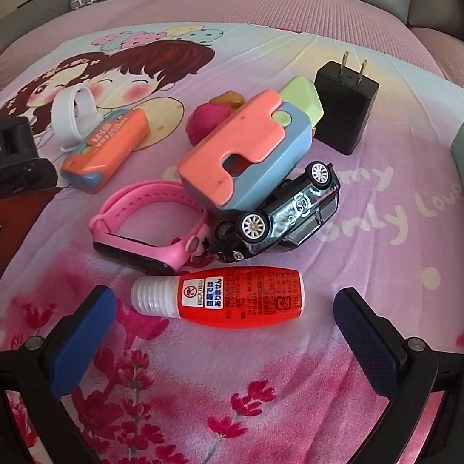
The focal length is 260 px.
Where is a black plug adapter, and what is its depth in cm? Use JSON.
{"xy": [345, 107], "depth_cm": 13.9}
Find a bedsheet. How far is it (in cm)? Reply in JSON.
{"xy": [217, 399], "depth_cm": 9.1}
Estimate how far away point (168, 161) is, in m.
0.169
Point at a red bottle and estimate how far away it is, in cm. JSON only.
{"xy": [230, 298], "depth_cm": 10.1}
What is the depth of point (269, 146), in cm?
11.9
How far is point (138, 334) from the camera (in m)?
0.109
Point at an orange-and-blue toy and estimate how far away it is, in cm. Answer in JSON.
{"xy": [107, 149], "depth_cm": 15.5}
